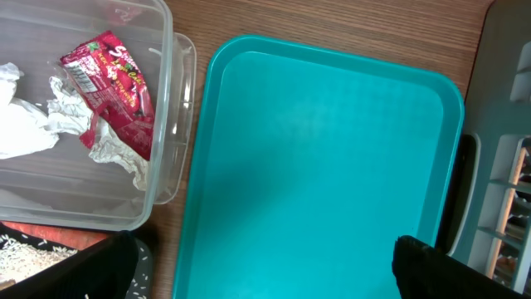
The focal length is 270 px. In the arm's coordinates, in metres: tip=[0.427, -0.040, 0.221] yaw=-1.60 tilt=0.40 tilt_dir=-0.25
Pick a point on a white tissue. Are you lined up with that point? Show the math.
White tissue: at (26, 137)
Going straight down, the gripper lands at: (247, 166)
Error right in the picture ~ -0.230 m
Error up in the picture ~ 0.033 m
Picture right, in the arm's axes = (cos(yaw), sin(yaw)) = (cos(-1.60), sin(-1.60)) = (-0.029, -1.000)
Picture up, in the arm's axes = (-sin(yaw), cos(yaw)) = (1.000, -0.029)
Move = error right * picture right + error up * picture up = -0.230 * (-0.029, -1.000) + 0.033 * (1.000, -0.029) = (0.040, 0.229) m
Goal = tip + move = (0.427, -0.040) + (0.040, 0.229) = (0.467, 0.189) m
Length of the move = sqrt(0.040**2 + 0.229**2) = 0.232 m
Lined up (within 0.02 m)? 0.232 >= 0.02, so no
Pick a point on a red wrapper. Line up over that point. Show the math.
Red wrapper: at (100, 66)
Going straight down, the gripper lands at: (247, 166)
Error right in the picture ~ -0.149 m
Error up in the picture ~ 0.106 m
Picture right, in the arm's axes = (cos(yaw), sin(yaw)) = (cos(-1.60), sin(-1.60)) = (-0.029, -1.000)
Picture up, in the arm's axes = (-sin(yaw), cos(yaw)) = (1.000, -0.029)
Move = error right * picture right + error up * picture up = -0.149 * (-0.029, -1.000) + 0.106 * (1.000, -0.029) = (0.110, 0.146) m
Goal = tip + move = (0.427, -0.040) + (0.110, 0.146) = (0.537, 0.106) m
Length of the move = sqrt(0.110**2 + 0.146**2) = 0.183 m
Lined up already (within 0.02 m)? 0.183 >= 0.02, so no
